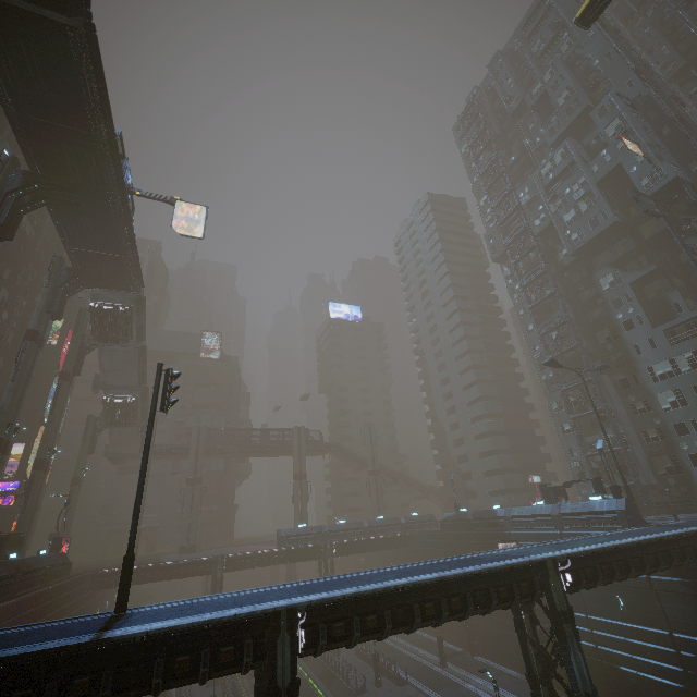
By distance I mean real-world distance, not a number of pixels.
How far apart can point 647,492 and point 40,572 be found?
56072mm

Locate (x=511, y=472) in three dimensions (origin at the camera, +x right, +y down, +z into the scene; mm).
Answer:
(26717, 20284, 57188)

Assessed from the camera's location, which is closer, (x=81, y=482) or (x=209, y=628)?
(x=209, y=628)

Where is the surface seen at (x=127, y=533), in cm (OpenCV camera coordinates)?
(-3801, 3181, 6006)

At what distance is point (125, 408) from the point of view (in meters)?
45.3

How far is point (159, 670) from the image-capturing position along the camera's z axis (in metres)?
10.6

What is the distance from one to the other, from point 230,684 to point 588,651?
34.0 meters

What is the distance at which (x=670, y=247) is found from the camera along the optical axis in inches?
1569

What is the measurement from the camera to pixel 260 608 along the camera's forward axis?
11.7 meters

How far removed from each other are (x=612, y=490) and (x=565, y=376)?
21.0m

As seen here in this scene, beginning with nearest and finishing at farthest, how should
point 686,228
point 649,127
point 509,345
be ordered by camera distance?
1. point 686,228
2. point 649,127
3. point 509,345

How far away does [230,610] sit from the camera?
39.1ft

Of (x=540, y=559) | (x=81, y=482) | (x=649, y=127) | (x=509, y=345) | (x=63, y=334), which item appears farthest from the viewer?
(x=509, y=345)

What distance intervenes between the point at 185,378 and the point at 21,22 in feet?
206

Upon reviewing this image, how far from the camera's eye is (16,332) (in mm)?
39844

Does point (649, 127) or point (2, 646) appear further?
point (649, 127)

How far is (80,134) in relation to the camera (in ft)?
73.6

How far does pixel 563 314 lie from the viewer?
44.5 meters

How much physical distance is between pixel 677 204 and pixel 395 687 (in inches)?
2208

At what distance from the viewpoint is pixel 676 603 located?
23062 mm

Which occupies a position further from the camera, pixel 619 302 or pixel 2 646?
pixel 619 302

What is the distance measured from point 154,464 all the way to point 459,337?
6326 centimetres

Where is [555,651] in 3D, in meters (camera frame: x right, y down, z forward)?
(10.52, 15.38, 17.67)
